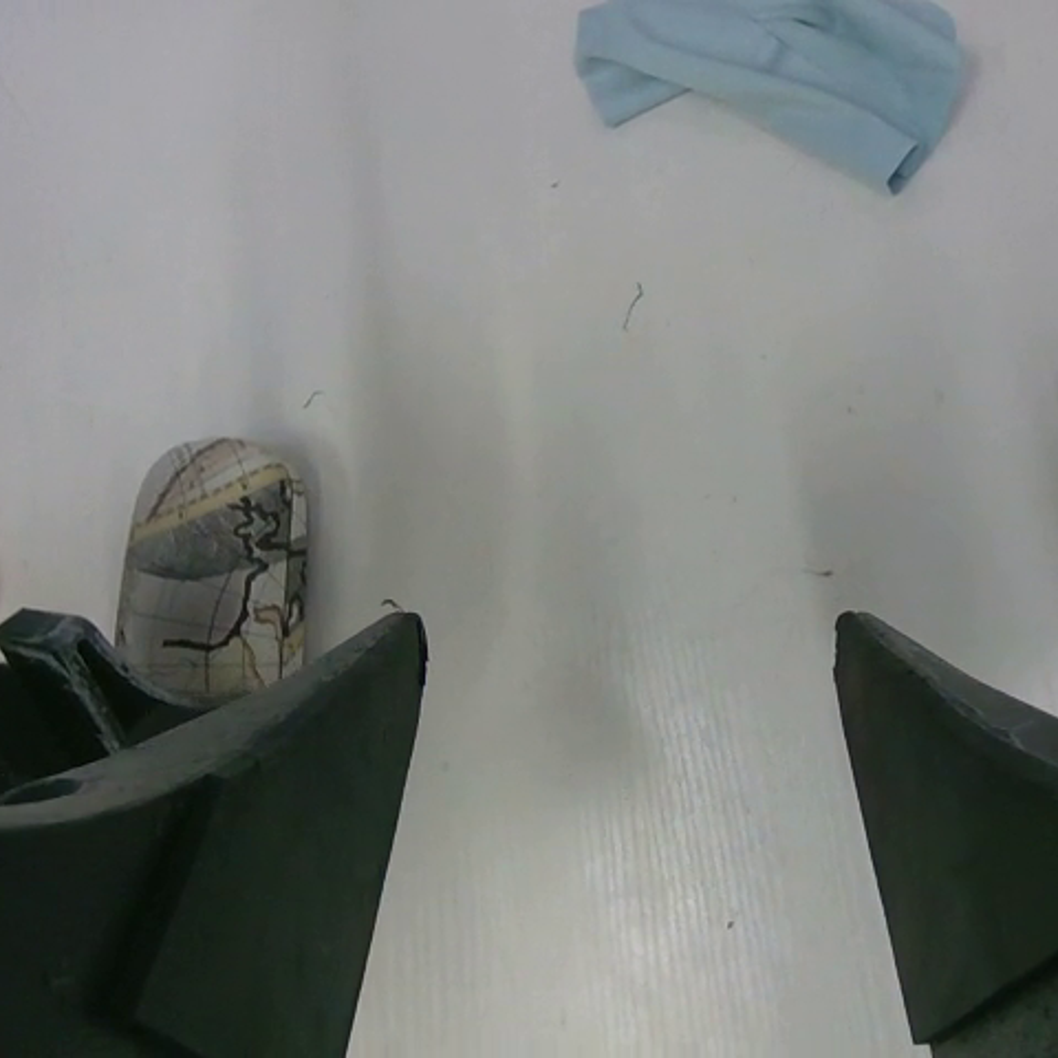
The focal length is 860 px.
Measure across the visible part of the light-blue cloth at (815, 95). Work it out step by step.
Actual size ≈ 12.5 cm
Endpoints: (591, 95), (955, 95)
Apparent size = 955 − 591 = 364 px
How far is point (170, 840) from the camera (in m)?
0.069
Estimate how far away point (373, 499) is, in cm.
31.8
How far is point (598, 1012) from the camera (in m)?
0.265
